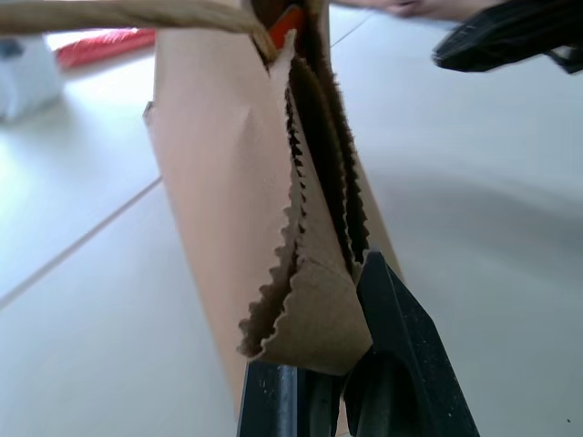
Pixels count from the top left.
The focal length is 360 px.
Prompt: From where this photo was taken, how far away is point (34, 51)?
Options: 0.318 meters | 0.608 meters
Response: 0.318 meters

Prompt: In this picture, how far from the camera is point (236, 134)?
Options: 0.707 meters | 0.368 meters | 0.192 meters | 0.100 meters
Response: 0.100 meters

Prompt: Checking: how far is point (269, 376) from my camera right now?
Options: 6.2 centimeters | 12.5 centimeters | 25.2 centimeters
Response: 6.2 centimeters

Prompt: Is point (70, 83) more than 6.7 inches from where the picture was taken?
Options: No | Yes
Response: Yes

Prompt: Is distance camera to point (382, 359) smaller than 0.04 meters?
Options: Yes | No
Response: No

